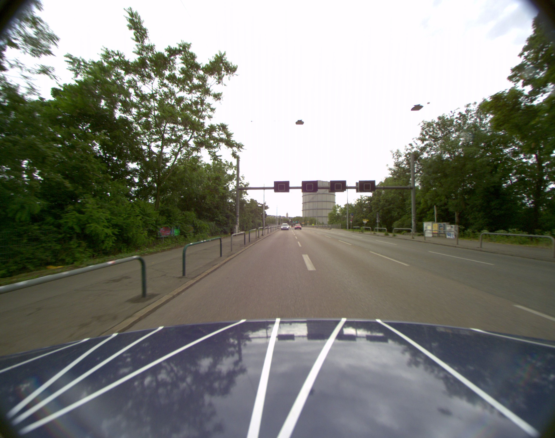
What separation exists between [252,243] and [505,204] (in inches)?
1163

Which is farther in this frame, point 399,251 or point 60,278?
point 399,251

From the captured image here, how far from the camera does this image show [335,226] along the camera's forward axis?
2236 inches

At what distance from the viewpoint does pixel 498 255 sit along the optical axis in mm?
9674

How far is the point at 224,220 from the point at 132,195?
33.0 feet

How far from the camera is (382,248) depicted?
39.0ft

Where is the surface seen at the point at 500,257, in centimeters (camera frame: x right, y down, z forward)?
(1075, 177, 945)

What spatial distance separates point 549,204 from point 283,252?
1453 inches

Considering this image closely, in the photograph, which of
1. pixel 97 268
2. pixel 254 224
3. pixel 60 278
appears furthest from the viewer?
pixel 254 224

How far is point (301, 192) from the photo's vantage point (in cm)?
2253

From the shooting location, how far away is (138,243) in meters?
9.43

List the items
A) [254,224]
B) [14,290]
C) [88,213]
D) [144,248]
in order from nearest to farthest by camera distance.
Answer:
1. [14,290]
2. [88,213]
3. [144,248]
4. [254,224]

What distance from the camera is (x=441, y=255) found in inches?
383

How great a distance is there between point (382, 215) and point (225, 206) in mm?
31422

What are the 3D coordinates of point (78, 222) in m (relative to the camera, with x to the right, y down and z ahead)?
(-7.23, 0.05, 7.03)

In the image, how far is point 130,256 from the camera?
9.17 metres

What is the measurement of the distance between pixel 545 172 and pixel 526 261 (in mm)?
25714

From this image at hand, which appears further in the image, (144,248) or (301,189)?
(301,189)

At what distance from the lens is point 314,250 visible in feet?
36.4

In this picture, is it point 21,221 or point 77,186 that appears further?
point 77,186

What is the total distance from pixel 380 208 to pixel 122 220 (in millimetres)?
41339

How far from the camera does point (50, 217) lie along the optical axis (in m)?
8.25

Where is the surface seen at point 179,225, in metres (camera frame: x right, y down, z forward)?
(-6.97, 0.33, 13.68)
